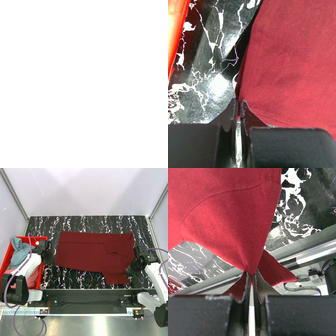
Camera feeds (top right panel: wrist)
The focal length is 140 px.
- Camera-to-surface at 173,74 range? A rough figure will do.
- 17 cm.
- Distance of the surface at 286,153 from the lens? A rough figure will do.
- 3 cm.
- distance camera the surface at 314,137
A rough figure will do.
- 3 cm.
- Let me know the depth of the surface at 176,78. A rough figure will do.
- 17 cm.
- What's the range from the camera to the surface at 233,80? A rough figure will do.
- 19 cm.
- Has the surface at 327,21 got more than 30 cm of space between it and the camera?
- No.
